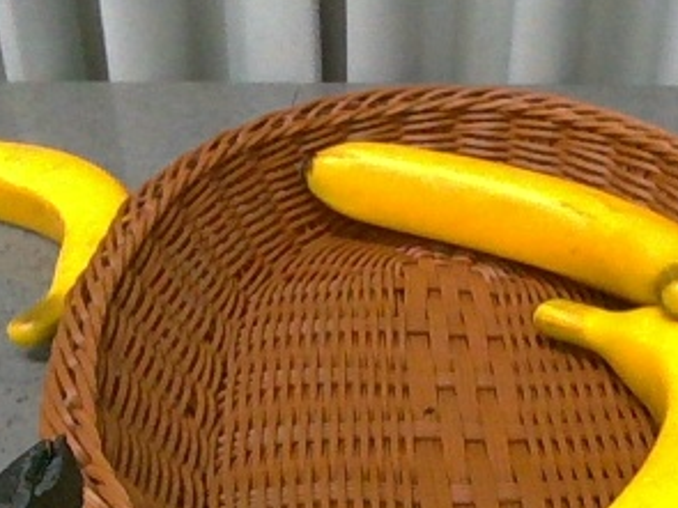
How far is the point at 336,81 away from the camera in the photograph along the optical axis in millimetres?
682

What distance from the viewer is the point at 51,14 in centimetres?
65.6

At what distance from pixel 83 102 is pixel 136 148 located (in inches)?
3.61

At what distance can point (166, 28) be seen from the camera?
2.170 ft

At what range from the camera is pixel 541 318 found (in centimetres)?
35.9

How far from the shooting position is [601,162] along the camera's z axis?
417mm

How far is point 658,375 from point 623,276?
0.195 ft

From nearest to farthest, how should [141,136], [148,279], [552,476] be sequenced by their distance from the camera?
1. [552,476]
2. [148,279]
3. [141,136]

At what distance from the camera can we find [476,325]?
37.2 centimetres

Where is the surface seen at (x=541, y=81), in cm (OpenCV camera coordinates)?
(14.8, -12.6, 66.9)

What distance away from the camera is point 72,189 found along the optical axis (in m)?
0.43

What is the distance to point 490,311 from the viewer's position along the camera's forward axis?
0.38 m

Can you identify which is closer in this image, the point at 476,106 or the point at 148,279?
the point at 148,279

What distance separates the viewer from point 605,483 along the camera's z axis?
0.30 metres

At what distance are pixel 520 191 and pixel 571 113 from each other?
0.06 meters

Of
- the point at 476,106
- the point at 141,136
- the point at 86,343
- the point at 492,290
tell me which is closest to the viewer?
the point at 86,343

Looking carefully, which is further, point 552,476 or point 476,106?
point 476,106

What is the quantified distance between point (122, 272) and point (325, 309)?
0.10 metres

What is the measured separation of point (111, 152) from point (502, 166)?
25.9cm

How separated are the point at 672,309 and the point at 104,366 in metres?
0.19

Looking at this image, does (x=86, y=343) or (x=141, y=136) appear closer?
(x=86, y=343)

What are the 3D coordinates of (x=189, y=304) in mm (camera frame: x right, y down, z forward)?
(-57, 19, 354)

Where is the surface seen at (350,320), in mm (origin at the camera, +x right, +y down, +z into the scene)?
(5, 27, 377)
